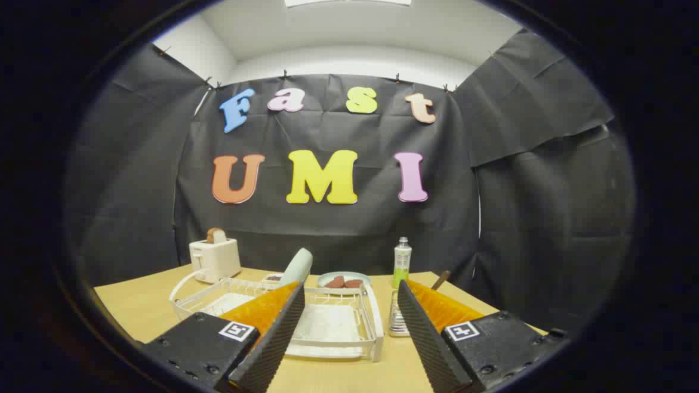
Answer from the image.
Q: Estimate the distance between the camera and the brown handle seen at x=441, y=280.
A: 29.7 centimeters
Q: What's the distance from my viewpoint to the small dish seen at x=343, y=280?
A: 64.0 centimeters
Q: What's the depth to the toaster seen at x=213, y=258?
A: 50.5 centimeters
Q: what is distance of the green bottle seen at x=403, y=262 to the camera
A: 59.0 centimeters
Q: What's the depth of the surface at x=504, y=143 in this frame?
A: 70.7 centimeters
Q: Give me the difference in range between the surface at x=421, y=79 and the surface at x=224, y=284, the first being farther.
A: 68.7 centimeters
Q: Which is at a greater distance from the camera, the surface at x=253, y=182 or the surface at x=420, y=314?
A: the surface at x=253, y=182
Q: What depth does the camera see the surface at x=400, y=167 at?
A: 97.3 centimeters
